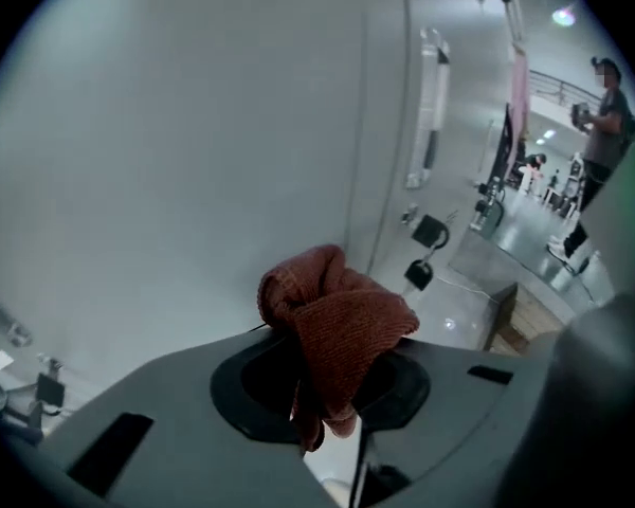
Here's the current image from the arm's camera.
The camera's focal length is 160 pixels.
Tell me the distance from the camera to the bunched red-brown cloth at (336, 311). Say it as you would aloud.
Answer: eight centimetres
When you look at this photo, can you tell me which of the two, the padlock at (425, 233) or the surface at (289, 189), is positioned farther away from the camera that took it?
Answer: the padlock at (425, 233)
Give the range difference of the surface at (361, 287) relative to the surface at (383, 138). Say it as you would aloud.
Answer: four centimetres
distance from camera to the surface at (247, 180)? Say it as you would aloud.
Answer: five centimetres
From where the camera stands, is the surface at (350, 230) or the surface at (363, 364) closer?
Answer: the surface at (363, 364)
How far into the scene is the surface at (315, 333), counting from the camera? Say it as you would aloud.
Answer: eight centimetres
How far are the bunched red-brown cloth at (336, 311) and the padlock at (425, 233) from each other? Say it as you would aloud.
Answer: ten centimetres
